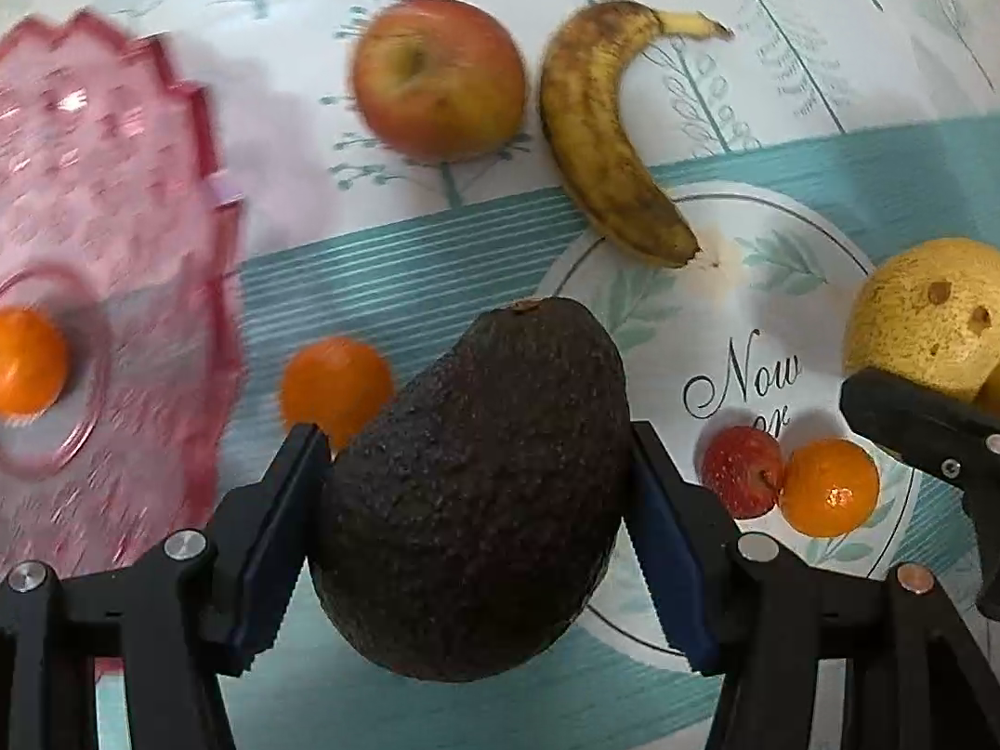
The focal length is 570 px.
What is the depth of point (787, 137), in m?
0.245
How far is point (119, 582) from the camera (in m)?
0.068
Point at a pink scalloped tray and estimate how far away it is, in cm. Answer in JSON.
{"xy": [56, 177], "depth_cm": 20.8}
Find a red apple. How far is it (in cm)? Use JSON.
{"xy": [438, 77], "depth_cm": 18.8}
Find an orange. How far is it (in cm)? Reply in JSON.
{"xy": [830, 488], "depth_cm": 16.5}
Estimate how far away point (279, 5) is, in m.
0.261
